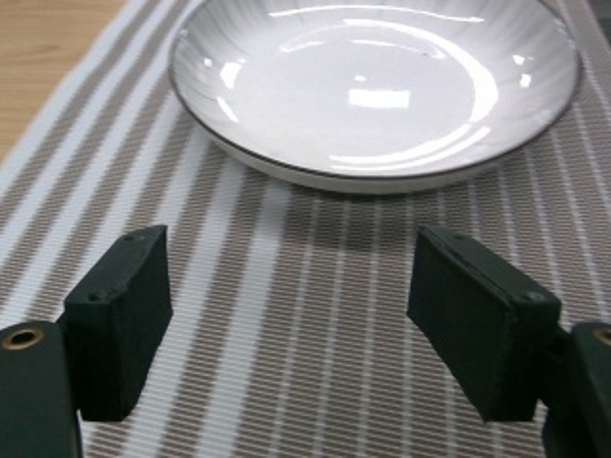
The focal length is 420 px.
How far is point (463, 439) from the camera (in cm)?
12.2
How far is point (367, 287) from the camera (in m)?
0.154
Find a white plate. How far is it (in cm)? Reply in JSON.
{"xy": [365, 96], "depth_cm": 21.1}
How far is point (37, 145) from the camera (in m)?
0.219
